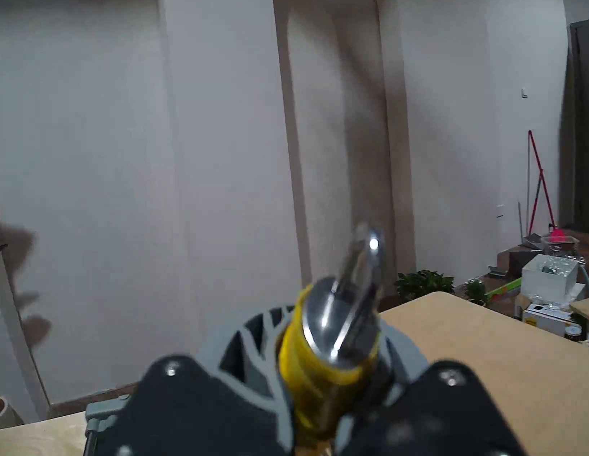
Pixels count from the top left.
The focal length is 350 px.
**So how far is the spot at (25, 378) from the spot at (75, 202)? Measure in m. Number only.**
0.8

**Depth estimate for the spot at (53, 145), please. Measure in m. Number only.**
1.4

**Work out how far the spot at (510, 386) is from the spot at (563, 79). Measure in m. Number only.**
3.9

